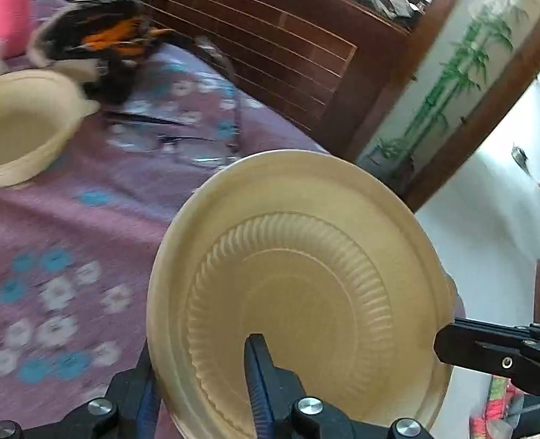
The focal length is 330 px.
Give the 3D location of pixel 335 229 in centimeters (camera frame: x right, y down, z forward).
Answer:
(3.4, 0.5, 16.7)

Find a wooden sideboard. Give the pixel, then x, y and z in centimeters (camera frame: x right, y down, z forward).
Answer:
(262,38), at (0.2, -52.1, 84.4)

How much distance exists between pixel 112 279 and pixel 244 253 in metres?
0.12

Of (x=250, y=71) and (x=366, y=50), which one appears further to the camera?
(x=250, y=71)

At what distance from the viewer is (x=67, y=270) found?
0.20m

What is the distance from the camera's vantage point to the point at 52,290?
0.19 meters

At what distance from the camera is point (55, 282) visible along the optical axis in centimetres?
19.5

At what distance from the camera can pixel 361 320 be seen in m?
0.16

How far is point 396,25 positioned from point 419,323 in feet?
2.54

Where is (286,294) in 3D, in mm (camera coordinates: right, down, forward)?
(9, 36, 154)

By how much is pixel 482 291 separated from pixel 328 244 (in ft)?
5.92

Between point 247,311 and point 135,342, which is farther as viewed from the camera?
point 135,342

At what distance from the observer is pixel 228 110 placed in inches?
13.54

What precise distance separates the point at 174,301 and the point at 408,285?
122 millimetres

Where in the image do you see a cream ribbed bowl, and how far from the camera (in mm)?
[305,305], 157 mm

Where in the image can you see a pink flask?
[4,6]

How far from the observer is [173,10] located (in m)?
0.90

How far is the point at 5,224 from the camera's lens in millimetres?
200

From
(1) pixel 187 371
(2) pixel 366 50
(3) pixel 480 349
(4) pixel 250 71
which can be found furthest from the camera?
(4) pixel 250 71

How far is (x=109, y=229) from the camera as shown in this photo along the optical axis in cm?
23.2
